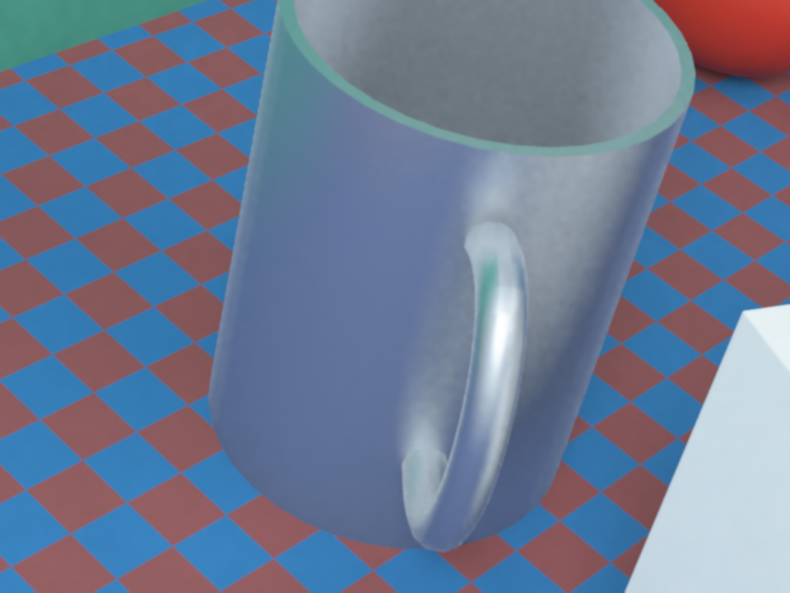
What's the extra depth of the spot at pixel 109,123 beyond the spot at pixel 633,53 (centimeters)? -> 11.2 cm
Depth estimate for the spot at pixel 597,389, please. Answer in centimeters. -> 46.9 cm
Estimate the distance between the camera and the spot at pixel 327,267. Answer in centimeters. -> 37.2 cm
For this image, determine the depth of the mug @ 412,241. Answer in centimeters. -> 35.9 cm
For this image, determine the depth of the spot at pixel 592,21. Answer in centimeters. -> 41.0 cm
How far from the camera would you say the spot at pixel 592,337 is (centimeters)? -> 39.6 cm
